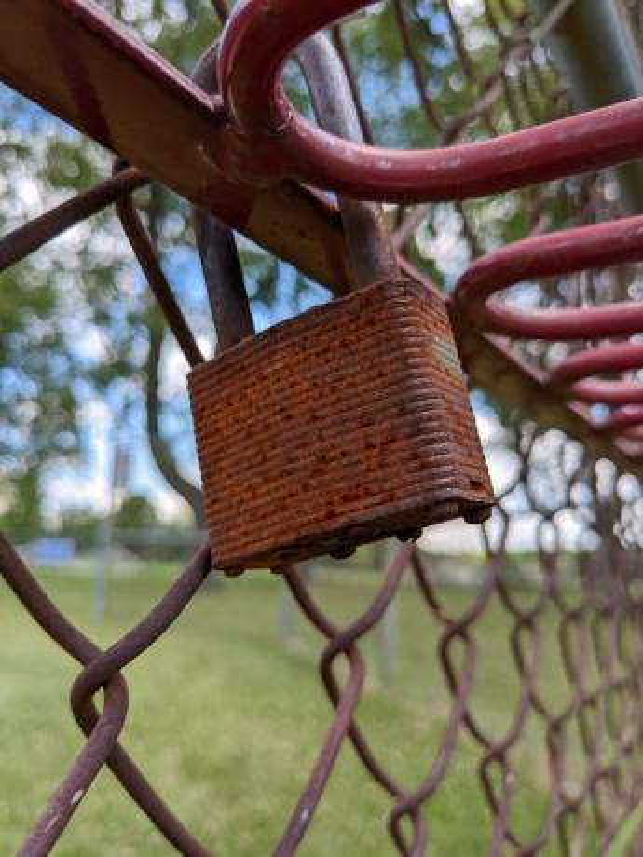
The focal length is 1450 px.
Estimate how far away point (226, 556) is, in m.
0.202
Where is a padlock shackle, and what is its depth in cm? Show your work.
Pixel: (220, 252)
Endpoints: (202, 54), (232, 345)
Size in pixels = √((232 − 202)² + (345 − 54)²) = 293 px
True size ≈ 4.4 cm
Distance from the camera = focal length × true size ÷ size in pixels = 1450 × 4.4 ÷ 293 = 21.8 cm
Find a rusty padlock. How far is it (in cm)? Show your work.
Pixel: (338, 405)
Endpoints: (315, 554), (327, 40)
Size in pixels = √((327 − 315)² + (554 − 40)²) = 514 px
True size ≈ 6.9 cm
Distance from the camera = focal length × true size ÷ size in pixels = 1450 × 6.9 ÷ 514 = 19.5 cm
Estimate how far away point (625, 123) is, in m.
0.187
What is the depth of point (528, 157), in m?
0.193
